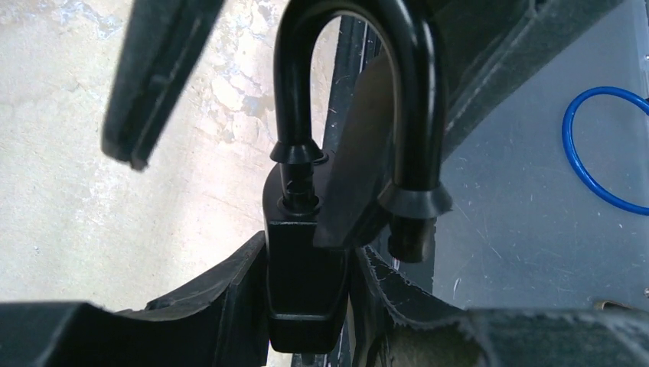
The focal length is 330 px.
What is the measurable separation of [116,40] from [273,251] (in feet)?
1.208

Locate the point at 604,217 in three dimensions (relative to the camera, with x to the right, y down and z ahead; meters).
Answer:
(0.400, 0.045, 0.474)

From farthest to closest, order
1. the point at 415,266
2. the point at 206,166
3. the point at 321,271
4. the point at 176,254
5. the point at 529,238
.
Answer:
the point at 529,238 → the point at 415,266 → the point at 206,166 → the point at 176,254 → the point at 321,271

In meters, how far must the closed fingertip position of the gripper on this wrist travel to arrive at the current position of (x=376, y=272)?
0.057

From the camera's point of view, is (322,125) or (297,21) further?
(322,125)

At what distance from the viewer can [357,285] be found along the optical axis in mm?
103

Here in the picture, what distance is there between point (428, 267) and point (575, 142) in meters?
0.324

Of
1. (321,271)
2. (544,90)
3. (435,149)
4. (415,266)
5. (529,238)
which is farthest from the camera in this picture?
(544,90)

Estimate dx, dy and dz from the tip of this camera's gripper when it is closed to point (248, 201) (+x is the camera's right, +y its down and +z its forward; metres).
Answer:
(-0.077, -0.008, 0.195)

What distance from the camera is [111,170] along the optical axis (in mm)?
313

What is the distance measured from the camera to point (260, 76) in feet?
1.242

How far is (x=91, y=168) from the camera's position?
308mm

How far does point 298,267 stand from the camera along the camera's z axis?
0.299ft

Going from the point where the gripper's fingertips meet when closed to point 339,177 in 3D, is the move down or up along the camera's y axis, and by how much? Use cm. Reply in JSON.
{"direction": "up", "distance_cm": 2.7}

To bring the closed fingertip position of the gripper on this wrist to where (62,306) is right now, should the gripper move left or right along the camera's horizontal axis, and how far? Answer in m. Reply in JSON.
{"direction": "left", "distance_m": 0.019}

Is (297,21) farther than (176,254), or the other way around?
(176,254)

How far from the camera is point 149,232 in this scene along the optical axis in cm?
31.1

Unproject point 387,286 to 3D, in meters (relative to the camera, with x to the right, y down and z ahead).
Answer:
(0.015, 0.026, 0.085)

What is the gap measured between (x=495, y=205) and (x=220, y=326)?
1.408ft

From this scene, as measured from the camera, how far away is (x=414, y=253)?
7.2 cm

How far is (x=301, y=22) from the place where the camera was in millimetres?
68

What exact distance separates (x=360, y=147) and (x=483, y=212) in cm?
38.9

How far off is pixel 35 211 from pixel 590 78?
0.760 meters

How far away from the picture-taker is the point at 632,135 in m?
0.535

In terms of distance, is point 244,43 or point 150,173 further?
point 244,43

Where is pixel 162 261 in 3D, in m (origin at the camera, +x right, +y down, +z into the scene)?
(-0.157, 0.071, 0.308)

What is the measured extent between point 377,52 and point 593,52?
0.409m
